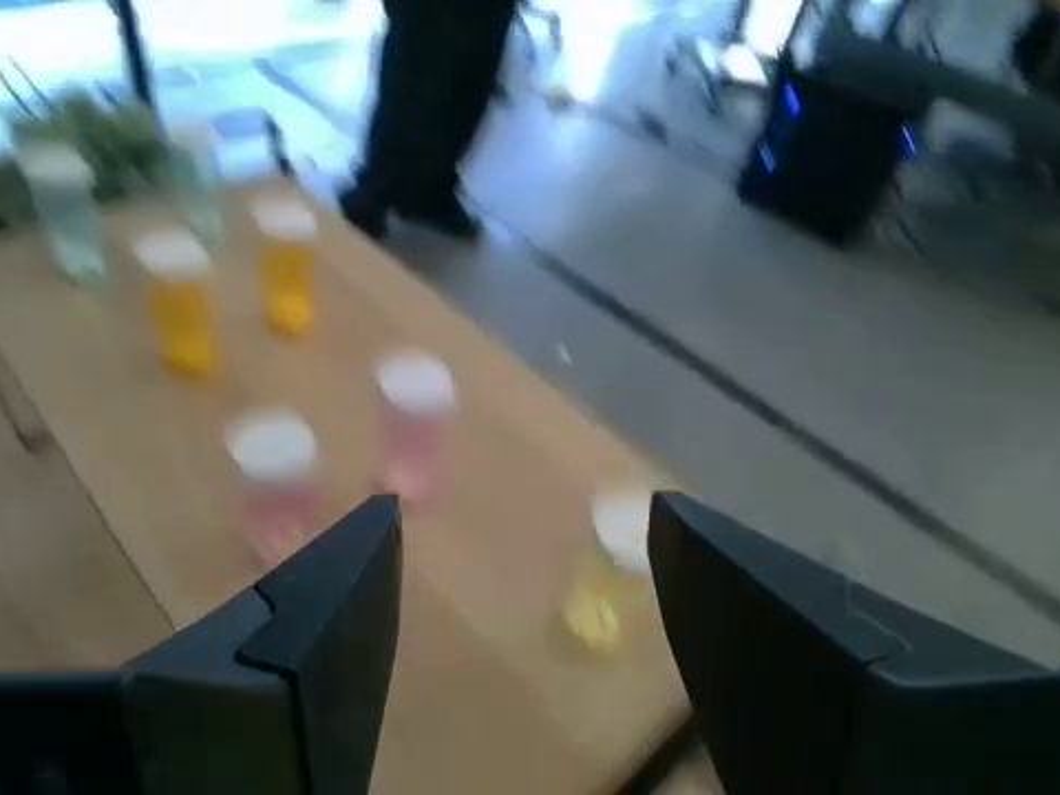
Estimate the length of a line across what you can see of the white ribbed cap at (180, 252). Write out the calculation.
Physical size ≈ 2.7 cm
Endpoints: (135, 252), (206, 252)
Size in pixels = 206 − 135 = 71 px
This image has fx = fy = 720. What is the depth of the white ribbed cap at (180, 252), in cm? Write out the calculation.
Depth = focal length × physical size / size in pixels = 720 × 2.7 / 71 = 27.4 cm
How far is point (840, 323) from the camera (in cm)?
220.7
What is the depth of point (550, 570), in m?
0.275
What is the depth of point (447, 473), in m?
0.303
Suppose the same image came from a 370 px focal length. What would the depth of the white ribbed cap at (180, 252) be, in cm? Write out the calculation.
Depth = focal length × physical size / size in pixels = 370 × 2.7 / 71 = 14.1 cm
